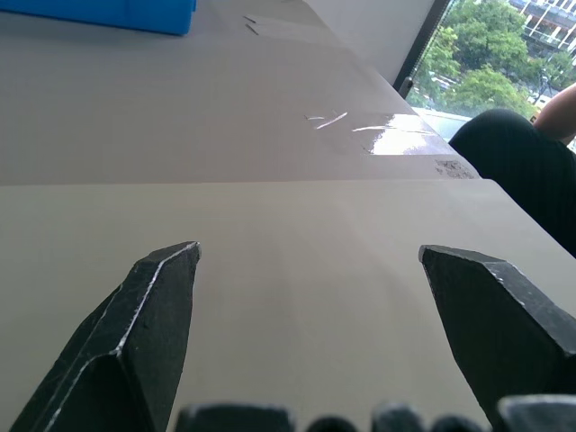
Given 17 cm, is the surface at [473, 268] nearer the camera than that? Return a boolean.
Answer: true
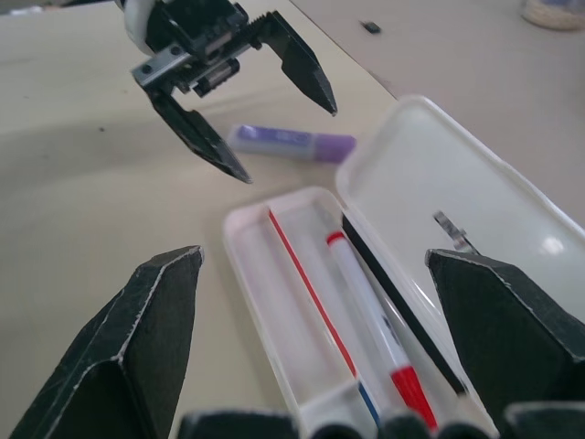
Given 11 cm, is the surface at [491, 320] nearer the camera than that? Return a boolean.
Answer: true
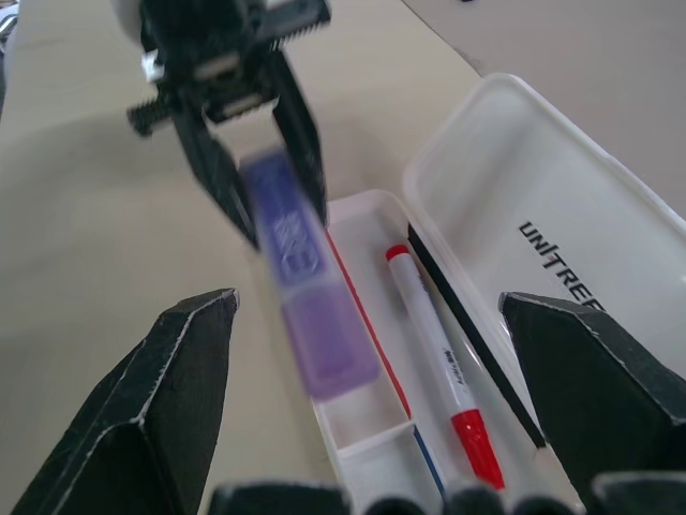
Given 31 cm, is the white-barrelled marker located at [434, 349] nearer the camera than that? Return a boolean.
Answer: true
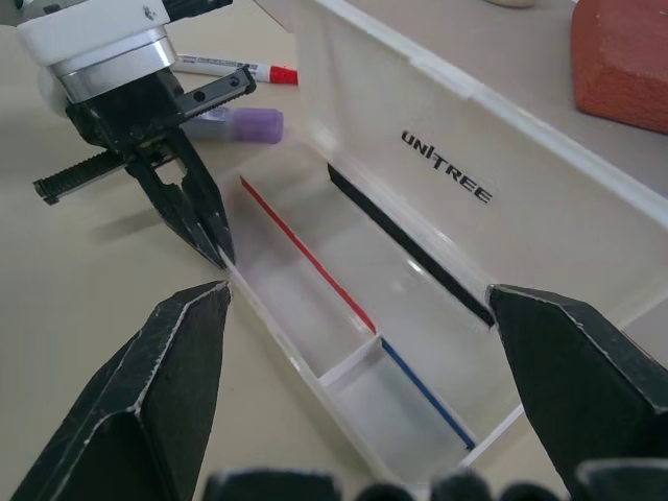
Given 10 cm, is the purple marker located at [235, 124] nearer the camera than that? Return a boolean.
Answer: false
